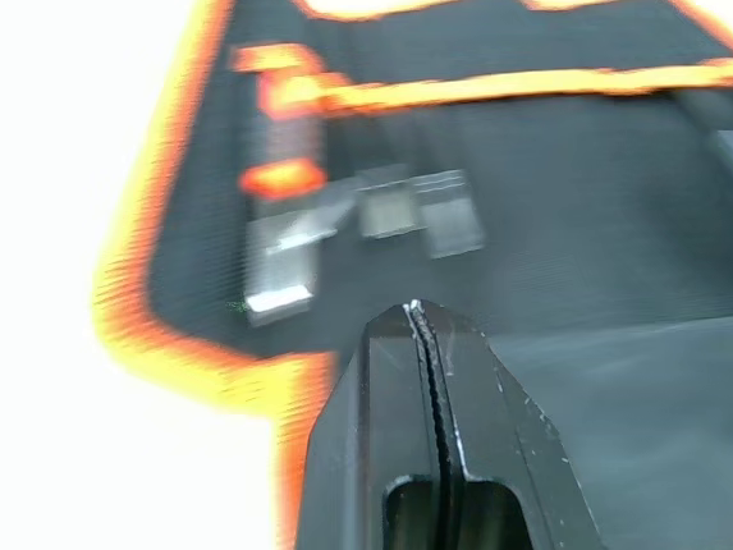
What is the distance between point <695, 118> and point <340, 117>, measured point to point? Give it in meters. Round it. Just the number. 0.12
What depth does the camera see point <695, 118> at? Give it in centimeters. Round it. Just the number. 16
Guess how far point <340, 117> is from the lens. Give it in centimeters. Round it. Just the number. 16
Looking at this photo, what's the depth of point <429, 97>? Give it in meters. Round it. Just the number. 0.17
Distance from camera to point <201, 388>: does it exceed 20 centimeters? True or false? False.
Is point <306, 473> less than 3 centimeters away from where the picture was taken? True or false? False.
